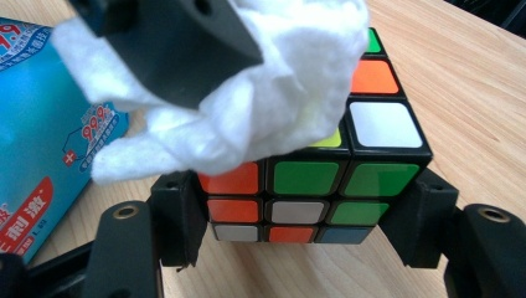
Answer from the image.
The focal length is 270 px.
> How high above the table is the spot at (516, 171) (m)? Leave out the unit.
0.000
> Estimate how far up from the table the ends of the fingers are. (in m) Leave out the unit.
0.047
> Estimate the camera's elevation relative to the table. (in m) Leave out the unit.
0.138
